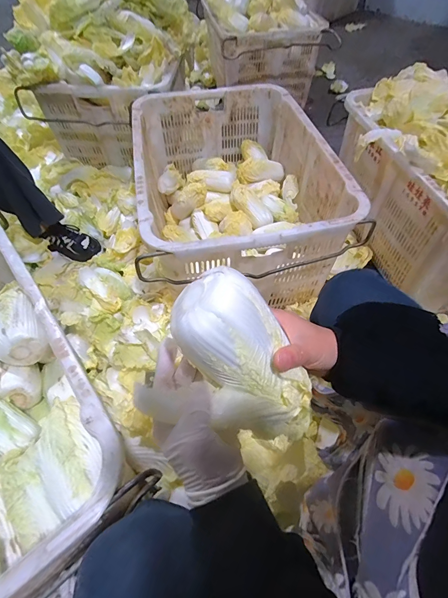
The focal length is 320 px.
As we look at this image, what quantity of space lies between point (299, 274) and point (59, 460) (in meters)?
0.60

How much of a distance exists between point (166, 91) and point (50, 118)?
0.41m

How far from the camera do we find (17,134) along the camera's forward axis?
1.30 m

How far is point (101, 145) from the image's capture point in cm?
115.3

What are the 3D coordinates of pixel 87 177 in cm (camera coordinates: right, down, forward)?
(-49.4, -44.1, 114.1)

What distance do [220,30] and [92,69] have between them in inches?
28.86

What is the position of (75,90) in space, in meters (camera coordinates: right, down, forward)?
(-0.457, -0.640, 0.968)

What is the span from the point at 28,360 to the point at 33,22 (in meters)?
1.04

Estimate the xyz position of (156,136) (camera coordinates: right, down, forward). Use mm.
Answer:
(-220, -532, 1030)

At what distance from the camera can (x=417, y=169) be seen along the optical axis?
29.05 inches

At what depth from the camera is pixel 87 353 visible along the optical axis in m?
0.81

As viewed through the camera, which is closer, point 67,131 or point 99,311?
point 99,311

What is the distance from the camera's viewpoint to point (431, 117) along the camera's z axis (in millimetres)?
829

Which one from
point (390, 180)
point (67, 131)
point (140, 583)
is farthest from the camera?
point (67, 131)

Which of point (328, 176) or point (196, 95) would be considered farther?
point (196, 95)

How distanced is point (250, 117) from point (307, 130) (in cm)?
29.3

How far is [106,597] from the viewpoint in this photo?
0.27 metres

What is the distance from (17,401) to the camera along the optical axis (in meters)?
0.60

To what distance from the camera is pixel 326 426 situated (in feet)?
2.12

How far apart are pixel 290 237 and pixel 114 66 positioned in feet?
2.90

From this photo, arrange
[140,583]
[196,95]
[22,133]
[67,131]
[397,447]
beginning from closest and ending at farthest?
[140,583] < [397,447] < [196,95] < [67,131] < [22,133]

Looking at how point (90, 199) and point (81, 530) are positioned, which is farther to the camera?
point (90, 199)

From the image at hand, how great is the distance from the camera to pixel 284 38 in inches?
47.85
